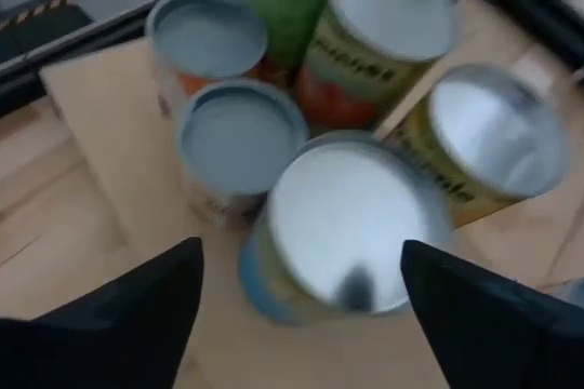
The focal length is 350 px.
> For someone facing the lens head-on, which arm, right or left, could reach the silver-topped can at pixel column 481, row 131 without crossing their body?
left
> To guard the teal-sided can at pixel column 354, row 203 against a sideways collision with the silver-topped can at pixel column 481, row 131, on which side of the teal-sided can at pixel column 354, row 203 should a bumper go, right or left?
right
